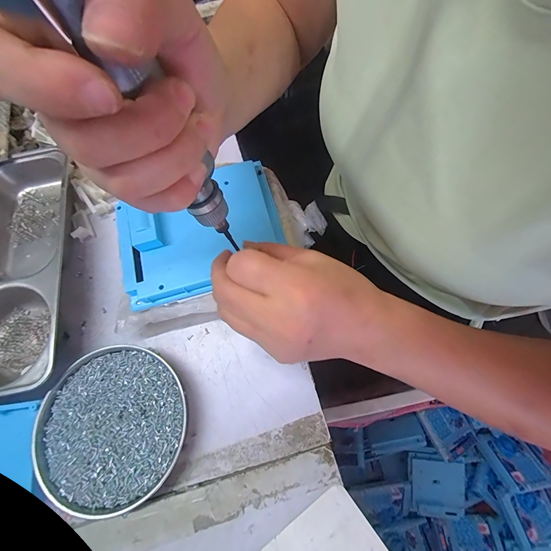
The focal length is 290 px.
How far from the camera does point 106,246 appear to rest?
34.7cm

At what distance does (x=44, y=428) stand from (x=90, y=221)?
22.8cm

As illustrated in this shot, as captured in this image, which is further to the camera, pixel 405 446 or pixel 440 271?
pixel 405 446

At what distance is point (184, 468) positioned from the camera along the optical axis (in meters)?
0.265

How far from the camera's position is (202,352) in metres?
0.299

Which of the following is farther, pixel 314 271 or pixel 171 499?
pixel 171 499

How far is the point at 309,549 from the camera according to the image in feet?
0.774

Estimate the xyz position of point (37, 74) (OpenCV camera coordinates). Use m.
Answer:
(-0.069, -0.058, 0.083)

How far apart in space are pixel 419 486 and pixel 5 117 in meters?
1.091

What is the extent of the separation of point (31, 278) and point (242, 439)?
0.269 m

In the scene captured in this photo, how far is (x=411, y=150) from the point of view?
19.1 centimetres

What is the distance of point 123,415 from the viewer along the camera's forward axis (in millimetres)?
272

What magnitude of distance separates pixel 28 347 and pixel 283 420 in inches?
10.96

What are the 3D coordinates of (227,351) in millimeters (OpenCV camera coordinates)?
(-50, 80, 301)

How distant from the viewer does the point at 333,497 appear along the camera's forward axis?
0.248 metres

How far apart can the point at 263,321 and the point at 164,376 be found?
0.167 m

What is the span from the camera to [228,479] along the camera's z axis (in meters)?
0.256

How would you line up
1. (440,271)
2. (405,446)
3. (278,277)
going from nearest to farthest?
(278,277), (440,271), (405,446)

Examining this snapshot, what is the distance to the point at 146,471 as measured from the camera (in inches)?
9.81

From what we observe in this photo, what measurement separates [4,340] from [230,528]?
296mm

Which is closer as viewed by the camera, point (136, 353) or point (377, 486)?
point (136, 353)

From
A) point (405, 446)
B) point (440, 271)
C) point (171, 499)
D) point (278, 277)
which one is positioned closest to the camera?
point (278, 277)

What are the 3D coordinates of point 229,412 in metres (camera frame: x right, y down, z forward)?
(-0.045, 0.133, 0.278)
